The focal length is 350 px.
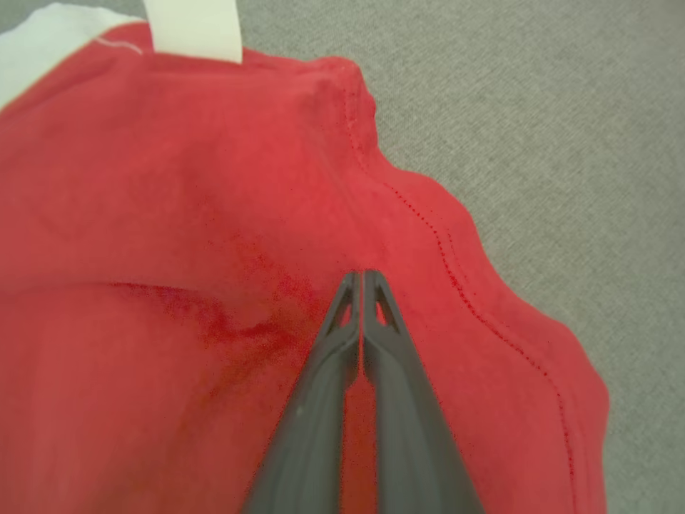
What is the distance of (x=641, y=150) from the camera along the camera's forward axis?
0.163m

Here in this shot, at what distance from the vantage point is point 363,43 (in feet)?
0.569

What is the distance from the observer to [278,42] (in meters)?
0.173

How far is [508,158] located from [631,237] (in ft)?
0.221

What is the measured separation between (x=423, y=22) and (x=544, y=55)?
0.065 m

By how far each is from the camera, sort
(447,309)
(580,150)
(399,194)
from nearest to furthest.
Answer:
(447,309) < (399,194) < (580,150)

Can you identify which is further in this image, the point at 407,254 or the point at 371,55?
the point at 371,55

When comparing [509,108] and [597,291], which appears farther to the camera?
[509,108]

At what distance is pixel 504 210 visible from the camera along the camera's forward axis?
0.148 m

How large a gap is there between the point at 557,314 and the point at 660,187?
0.295 ft

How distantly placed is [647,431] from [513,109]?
15.4 centimetres

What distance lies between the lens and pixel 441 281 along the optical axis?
12.3cm

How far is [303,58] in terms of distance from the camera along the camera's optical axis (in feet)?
0.554

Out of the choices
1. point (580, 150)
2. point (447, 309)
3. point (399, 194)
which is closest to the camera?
point (447, 309)

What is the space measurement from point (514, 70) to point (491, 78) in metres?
0.014

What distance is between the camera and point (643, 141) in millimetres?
164

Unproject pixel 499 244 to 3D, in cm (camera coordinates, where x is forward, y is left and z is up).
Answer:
(14.4, -6.7, 0.5)

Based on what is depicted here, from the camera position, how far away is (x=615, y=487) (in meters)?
0.123

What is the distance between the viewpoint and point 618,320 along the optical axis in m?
0.140

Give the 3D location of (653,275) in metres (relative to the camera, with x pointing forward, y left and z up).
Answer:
(0.146, -0.141, -0.008)

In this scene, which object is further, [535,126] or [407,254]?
[535,126]

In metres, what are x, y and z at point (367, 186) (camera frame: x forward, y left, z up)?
(0.133, -0.010, 0.027)

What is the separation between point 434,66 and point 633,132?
0.348 feet
